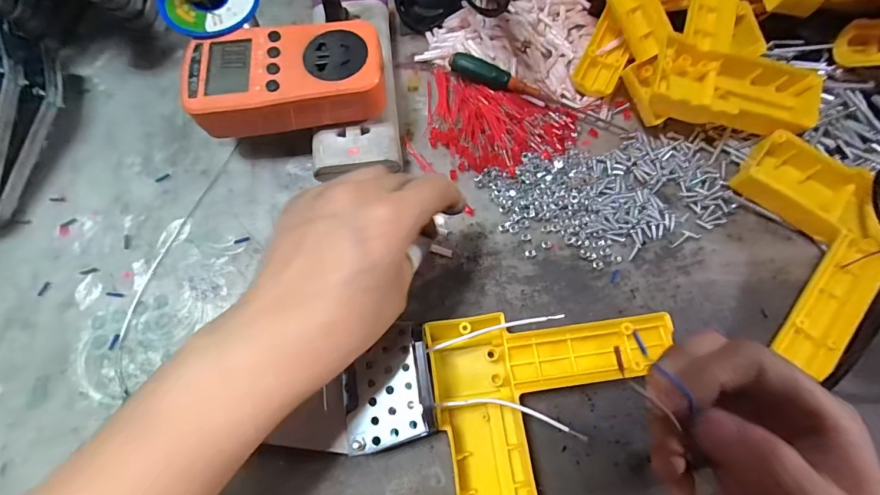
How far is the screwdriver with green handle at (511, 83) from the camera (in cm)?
31.5
